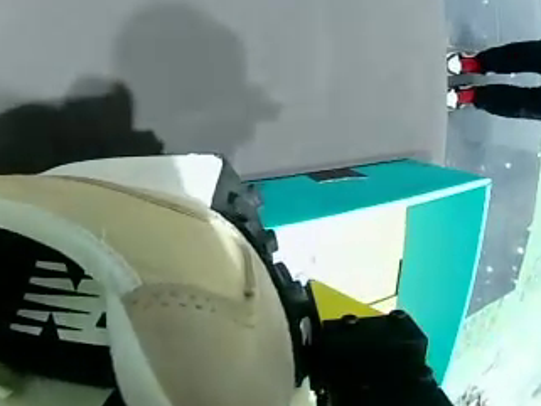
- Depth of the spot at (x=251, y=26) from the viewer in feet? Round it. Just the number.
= 1
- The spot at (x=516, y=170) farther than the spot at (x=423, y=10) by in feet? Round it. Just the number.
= 5
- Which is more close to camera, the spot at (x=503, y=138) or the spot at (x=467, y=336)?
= spot at (x=503, y=138)
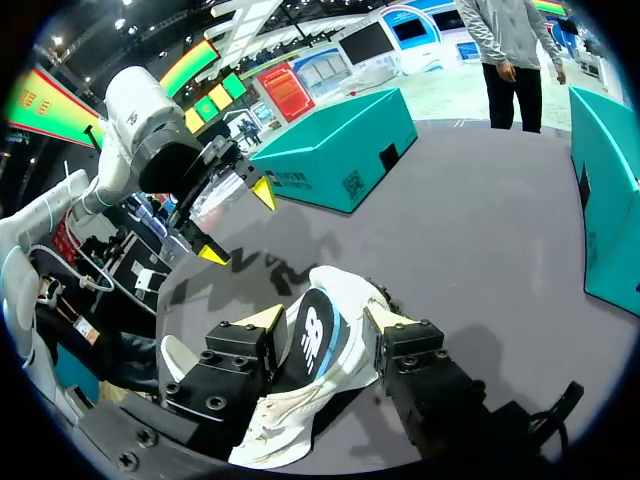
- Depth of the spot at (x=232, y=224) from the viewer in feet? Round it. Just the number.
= 2
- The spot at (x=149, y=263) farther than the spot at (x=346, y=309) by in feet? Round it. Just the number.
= 5
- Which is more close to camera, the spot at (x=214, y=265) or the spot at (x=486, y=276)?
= spot at (x=486, y=276)
